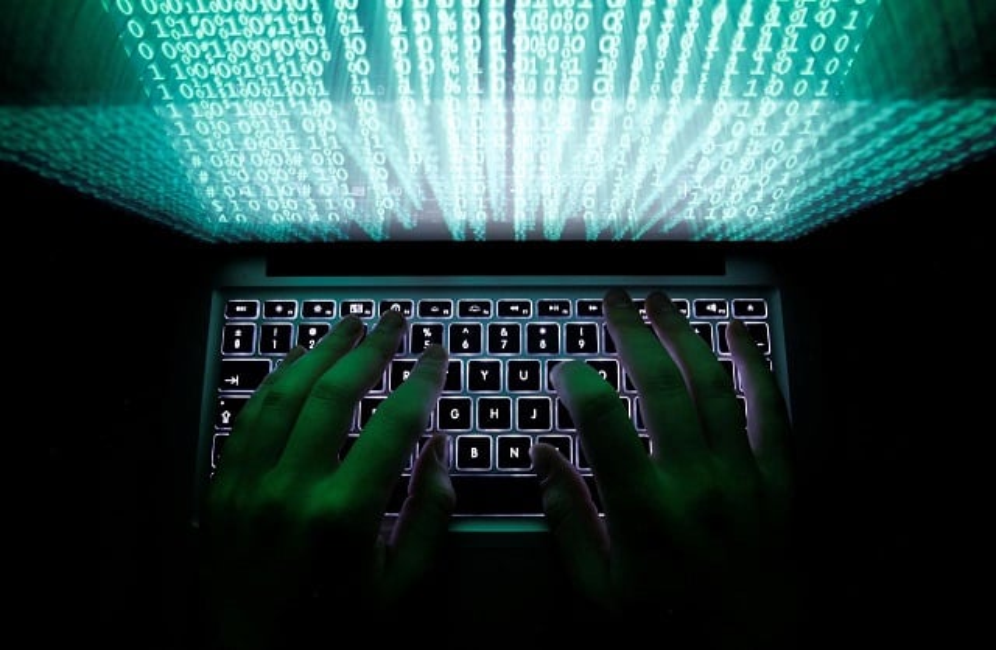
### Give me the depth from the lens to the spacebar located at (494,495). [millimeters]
268 mm.

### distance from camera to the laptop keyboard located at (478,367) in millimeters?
282 mm.

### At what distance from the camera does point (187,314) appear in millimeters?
285 mm.

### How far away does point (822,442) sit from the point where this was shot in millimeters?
269 mm.

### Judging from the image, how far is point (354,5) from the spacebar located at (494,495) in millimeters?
204 mm.

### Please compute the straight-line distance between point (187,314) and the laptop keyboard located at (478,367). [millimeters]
146 mm.

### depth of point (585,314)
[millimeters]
286 mm.

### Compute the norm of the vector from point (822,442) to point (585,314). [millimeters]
124 mm.

